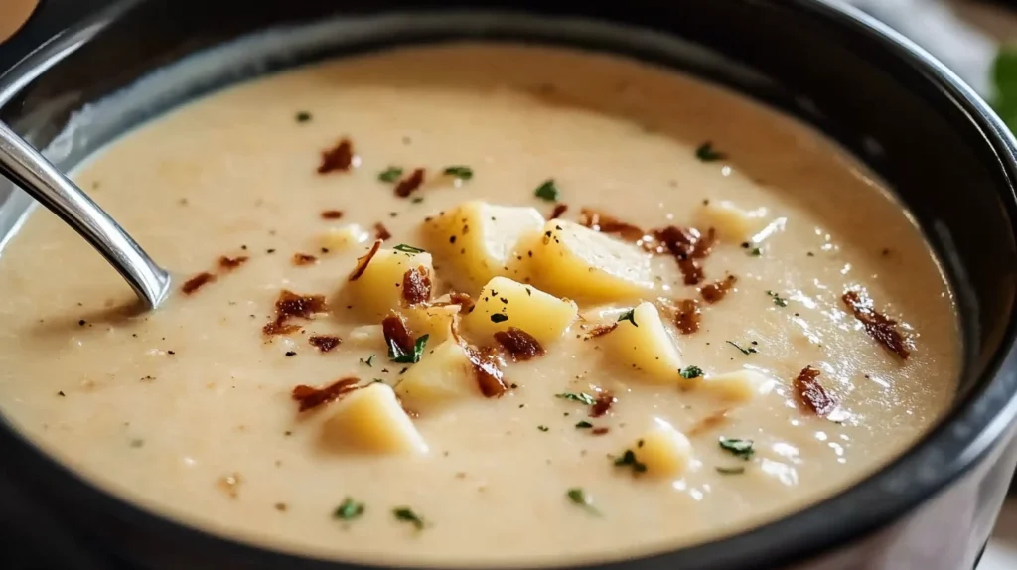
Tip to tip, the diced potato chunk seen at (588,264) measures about 0.024 m.
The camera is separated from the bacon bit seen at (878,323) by 0.294 m.
